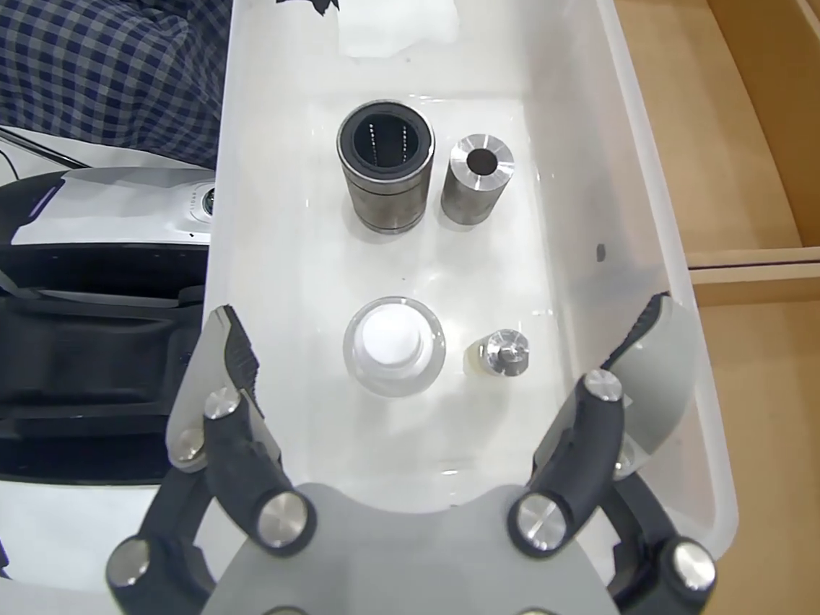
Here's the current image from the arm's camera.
- Determine the physical width of the smaller steel bushing. Give it in cm. No need to be exact. Answer in a sentence.
- I'd say 3 cm.
- Measure the straight-line distance from the little silver stud at (506, 353) to the white paper label at (395, 13). Give it in cm. No need to be exact. Tell me briefly.
- Estimated: 21 cm.
- Length of the smaller steel bushing (longest side) in cm? No need to be exact. Tell me briefly.
- around 6 cm
